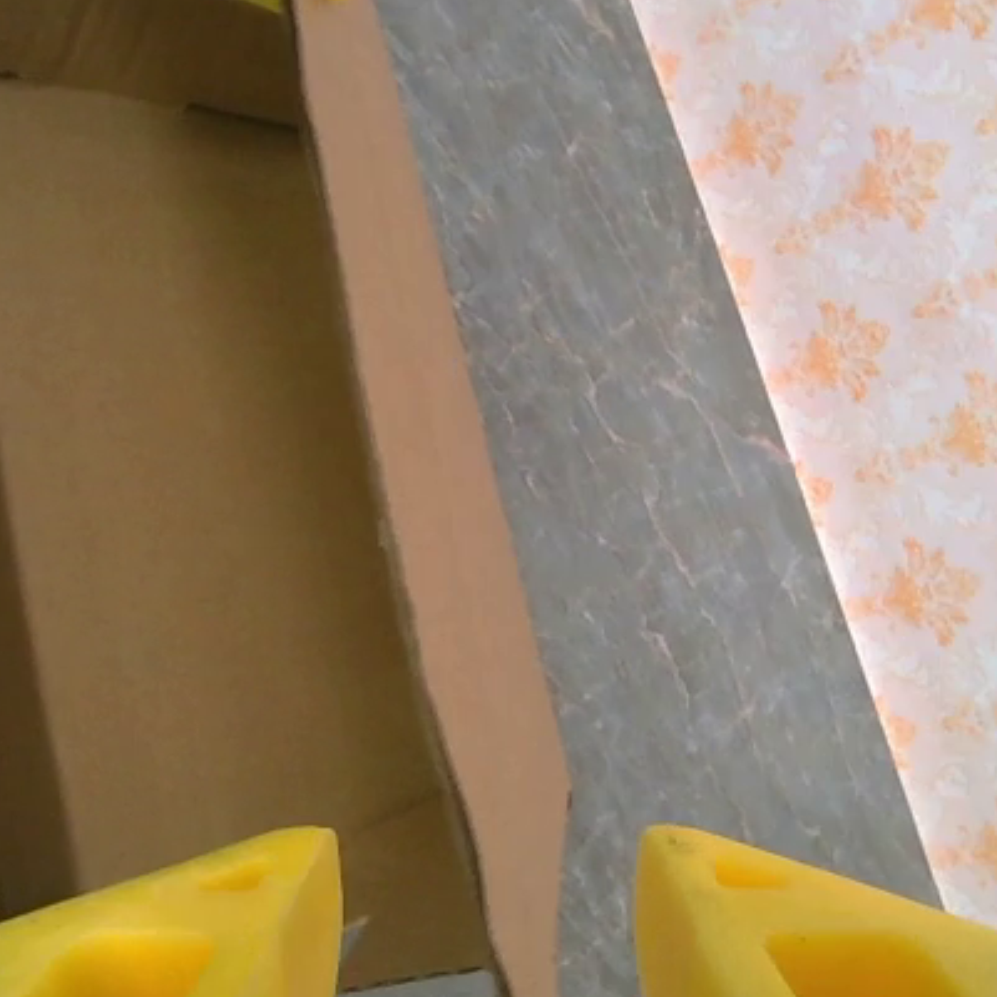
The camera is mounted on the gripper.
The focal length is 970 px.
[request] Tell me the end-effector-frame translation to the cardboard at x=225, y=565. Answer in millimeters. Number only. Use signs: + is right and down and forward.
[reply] [-86, 83, 209]
